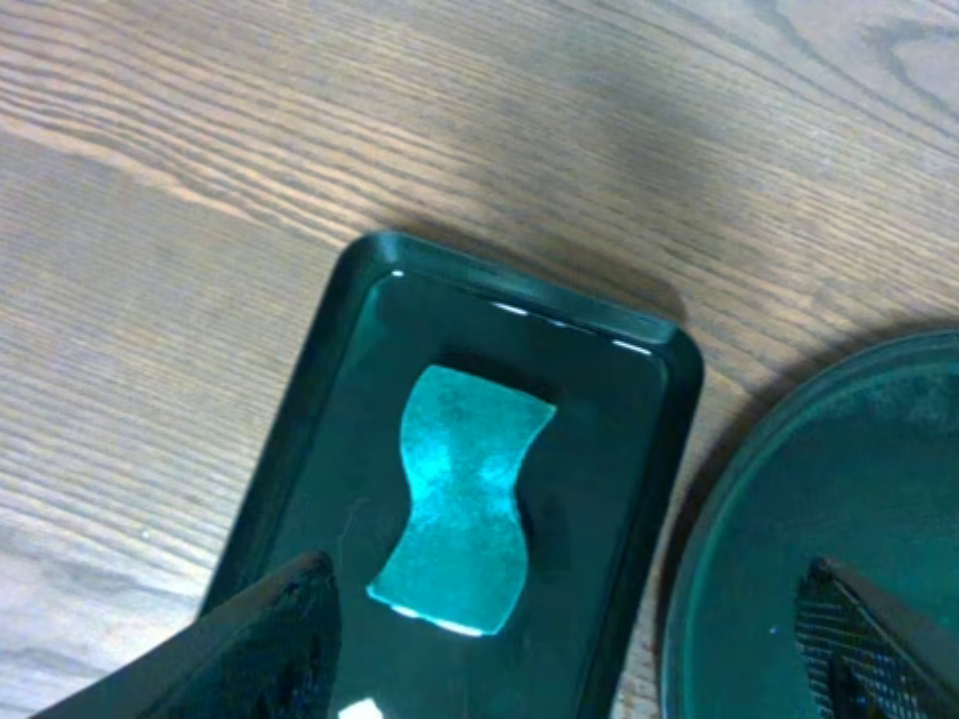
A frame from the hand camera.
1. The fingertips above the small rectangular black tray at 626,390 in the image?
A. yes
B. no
B. no
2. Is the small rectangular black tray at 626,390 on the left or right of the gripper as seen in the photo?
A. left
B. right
B. right
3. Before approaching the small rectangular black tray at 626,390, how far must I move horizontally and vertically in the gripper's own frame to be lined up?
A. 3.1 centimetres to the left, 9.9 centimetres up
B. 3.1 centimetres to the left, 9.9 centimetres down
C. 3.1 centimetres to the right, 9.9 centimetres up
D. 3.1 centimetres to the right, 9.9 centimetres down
D. 3.1 centimetres to the right, 9.9 centimetres down
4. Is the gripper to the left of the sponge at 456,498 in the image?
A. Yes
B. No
B. No
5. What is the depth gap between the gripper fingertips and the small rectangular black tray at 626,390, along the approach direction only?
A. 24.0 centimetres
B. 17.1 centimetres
A. 24.0 centimetres
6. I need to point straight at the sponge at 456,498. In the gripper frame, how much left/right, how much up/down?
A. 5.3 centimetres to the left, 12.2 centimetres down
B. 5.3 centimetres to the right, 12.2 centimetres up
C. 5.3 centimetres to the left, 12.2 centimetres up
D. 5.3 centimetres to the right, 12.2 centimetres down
A. 5.3 centimetres to the left, 12.2 centimetres down
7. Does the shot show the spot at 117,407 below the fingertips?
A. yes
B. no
B. no
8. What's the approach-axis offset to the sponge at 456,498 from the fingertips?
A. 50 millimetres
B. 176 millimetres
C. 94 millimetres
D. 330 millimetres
B. 176 millimetres
